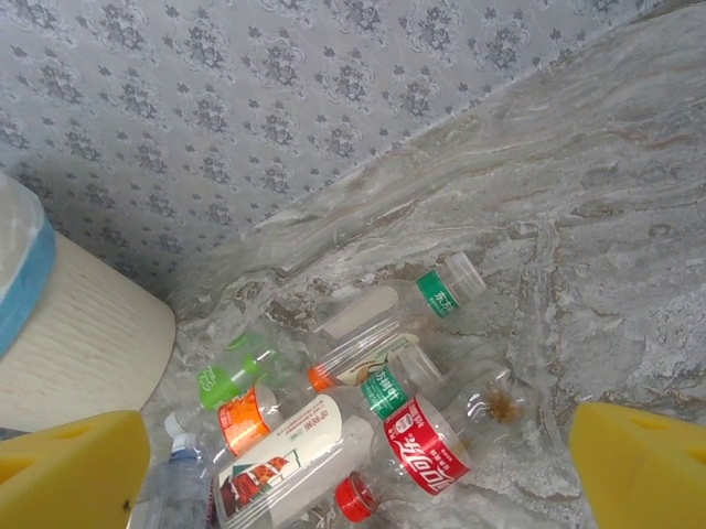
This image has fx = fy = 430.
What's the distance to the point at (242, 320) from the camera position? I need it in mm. ~559 millimeters
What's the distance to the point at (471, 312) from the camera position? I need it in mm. ~382 millimeters
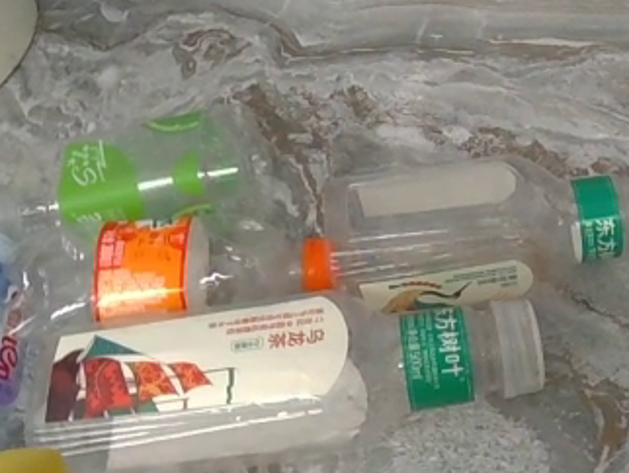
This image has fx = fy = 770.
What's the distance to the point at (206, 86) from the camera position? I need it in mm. ~508 millimeters
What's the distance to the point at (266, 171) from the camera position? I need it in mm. ~435 millimeters
